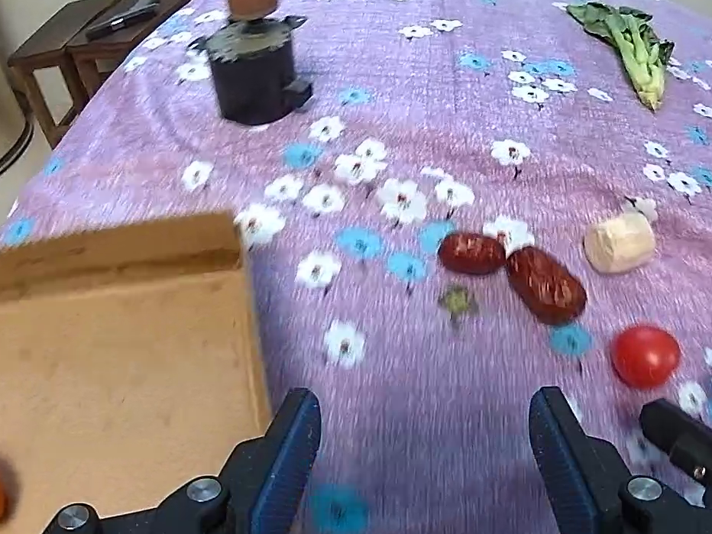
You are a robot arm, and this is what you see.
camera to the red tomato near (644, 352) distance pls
18.9 cm.

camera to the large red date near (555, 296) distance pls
20.6 cm.

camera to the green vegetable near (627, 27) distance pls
39.0 cm.

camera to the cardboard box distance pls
17.5 cm.

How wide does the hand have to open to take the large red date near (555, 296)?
2.5 cm.

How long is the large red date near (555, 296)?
4.3 cm.

